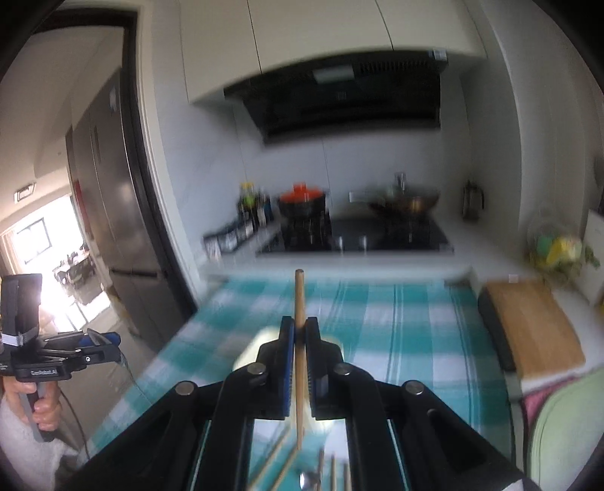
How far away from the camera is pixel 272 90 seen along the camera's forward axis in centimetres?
78.2

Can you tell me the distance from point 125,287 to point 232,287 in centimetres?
101.4

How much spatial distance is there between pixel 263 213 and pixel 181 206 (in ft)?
1.621

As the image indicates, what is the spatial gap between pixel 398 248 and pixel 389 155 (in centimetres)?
54.0

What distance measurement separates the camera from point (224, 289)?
2.714ft

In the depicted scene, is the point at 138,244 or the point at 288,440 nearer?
the point at 288,440

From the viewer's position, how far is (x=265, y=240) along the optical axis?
1.064 meters

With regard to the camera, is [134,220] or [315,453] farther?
[134,220]

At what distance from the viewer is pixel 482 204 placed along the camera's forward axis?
78.0cm

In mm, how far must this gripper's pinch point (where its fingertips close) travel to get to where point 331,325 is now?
473

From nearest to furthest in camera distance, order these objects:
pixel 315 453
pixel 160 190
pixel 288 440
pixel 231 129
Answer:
pixel 315 453, pixel 288 440, pixel 160 190, pixel 231 129

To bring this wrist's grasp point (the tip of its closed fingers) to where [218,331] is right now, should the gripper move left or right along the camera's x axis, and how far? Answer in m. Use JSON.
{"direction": "left", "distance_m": 0.232}

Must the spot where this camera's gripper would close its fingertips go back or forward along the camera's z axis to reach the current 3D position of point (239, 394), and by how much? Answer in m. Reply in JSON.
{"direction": "back", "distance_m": 0.064}

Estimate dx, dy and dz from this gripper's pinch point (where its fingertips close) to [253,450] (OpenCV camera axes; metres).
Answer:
(-0.080, 0.298, 0.173)

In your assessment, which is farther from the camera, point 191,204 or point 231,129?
point 231,129

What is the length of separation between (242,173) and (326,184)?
19.21 inches

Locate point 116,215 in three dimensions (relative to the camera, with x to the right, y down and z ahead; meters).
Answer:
(-0.941, -0.239, 0.920)

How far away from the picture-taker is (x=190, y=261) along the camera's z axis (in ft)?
2.951

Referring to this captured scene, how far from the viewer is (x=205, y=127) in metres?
0.917

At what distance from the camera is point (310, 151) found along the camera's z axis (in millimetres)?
1122

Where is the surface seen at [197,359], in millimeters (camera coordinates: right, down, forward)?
(-261, 258, 528)

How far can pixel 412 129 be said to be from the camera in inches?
35.32

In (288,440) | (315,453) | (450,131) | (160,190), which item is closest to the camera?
(315,453)

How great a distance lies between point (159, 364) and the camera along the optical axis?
513 millimetres

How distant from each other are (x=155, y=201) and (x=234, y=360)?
65.8 cm

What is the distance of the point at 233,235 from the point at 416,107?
1011mm

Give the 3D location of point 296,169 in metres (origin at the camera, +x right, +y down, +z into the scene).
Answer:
(-0.009, -0.495, 1.189)
